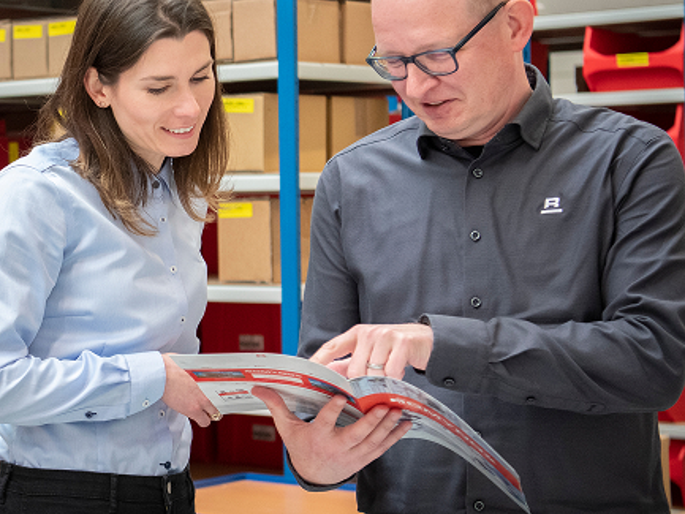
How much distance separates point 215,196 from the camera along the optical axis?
201cm

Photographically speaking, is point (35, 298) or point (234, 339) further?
point (234, 339)

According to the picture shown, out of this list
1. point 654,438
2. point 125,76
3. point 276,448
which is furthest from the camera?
point 276,448

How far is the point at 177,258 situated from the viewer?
184 cm

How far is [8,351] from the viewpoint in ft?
5.16

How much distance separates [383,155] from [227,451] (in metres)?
3.02

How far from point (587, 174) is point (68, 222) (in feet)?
2.53

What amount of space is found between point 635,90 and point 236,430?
2204 millimetres

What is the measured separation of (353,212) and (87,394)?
0.48 metres

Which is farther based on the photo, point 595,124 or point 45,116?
point 45,116

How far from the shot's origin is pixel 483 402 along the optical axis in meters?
1.44

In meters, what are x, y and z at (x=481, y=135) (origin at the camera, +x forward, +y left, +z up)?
(1.52, -0.19, 0.17)

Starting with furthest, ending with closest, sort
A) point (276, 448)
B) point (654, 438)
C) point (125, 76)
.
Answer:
point (276, 448), point (125, 76), point (654, 438)

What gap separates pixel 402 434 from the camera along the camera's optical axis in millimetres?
1385

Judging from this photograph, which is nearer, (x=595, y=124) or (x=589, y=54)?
(x=595, y=124)

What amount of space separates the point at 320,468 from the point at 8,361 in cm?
49

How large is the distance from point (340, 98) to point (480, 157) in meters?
2.35

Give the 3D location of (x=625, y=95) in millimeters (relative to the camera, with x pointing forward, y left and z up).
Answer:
(4715, -1198, 685)

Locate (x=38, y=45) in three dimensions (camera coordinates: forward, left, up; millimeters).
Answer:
(4133, 1165, 814)

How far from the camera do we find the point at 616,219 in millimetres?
1411

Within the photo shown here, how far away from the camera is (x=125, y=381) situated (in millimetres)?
1629

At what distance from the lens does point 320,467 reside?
146 centimetres

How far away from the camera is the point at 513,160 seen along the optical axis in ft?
4.83
